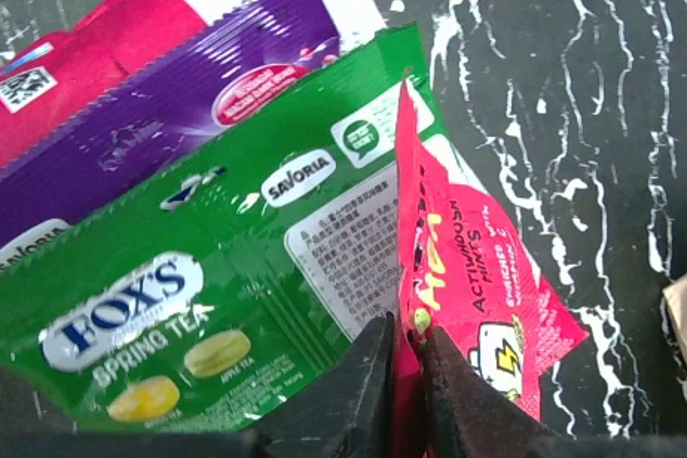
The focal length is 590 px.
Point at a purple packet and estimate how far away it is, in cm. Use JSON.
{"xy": [228, 70], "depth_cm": 15.0}
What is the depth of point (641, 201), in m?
0.34
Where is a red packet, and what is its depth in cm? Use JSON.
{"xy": [470, 278], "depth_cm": 16.1}
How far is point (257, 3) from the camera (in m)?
0.15
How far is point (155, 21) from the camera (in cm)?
17.6
